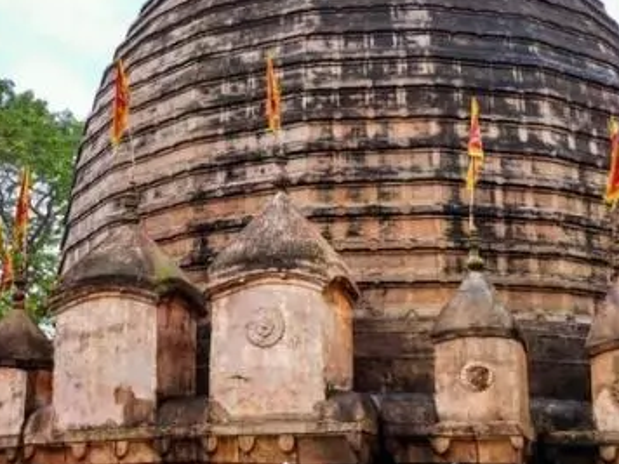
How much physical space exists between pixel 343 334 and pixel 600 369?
246 centimetres

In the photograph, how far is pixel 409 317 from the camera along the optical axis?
10.9 metres

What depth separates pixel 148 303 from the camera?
954 centimetres

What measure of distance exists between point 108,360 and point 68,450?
92cm

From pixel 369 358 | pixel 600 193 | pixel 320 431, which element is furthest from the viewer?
pixel 600 193

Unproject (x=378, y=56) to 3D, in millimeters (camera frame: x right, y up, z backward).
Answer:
(860, 2212, -12434)

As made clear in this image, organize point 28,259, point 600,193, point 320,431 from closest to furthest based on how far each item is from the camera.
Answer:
point 320,431
point 600,193
point 28,259

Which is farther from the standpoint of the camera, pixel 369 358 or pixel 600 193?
pixel 600 193

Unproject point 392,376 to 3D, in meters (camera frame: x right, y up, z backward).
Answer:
(0.87, -1.52, -10.41)

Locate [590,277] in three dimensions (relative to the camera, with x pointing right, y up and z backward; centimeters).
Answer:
(333, -54, -1183)

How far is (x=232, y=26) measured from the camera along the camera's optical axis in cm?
1333

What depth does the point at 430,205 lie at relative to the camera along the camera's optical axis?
1152 cm

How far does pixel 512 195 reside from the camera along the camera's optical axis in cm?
1186

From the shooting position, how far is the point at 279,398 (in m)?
8.75

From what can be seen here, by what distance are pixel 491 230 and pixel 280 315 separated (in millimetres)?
3544

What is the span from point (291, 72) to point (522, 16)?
332cm

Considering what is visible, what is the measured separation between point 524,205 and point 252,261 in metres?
4.12

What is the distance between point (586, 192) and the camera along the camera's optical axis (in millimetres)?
12306

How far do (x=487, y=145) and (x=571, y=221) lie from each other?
1364 mm

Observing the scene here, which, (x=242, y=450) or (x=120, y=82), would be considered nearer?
(x=242, y=450)

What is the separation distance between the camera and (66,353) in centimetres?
947

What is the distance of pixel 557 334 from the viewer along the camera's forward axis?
11009 millimetres

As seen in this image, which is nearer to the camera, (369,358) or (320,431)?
(320,431)
